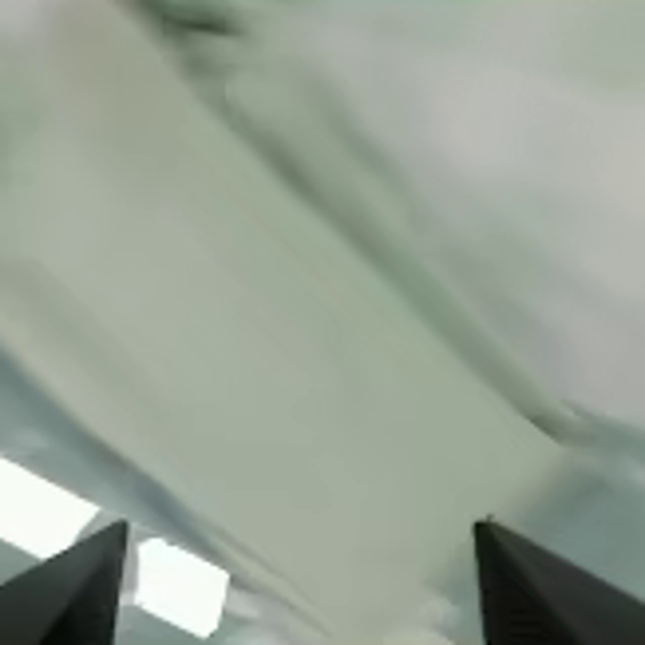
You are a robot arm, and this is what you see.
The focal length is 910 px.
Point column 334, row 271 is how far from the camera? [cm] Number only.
38.2
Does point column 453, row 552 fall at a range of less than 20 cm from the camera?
No
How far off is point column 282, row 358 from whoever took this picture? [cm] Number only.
39.8
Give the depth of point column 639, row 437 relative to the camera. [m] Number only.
0.339
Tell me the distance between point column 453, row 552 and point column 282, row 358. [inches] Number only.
4.4
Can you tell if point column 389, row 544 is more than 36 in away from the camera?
No
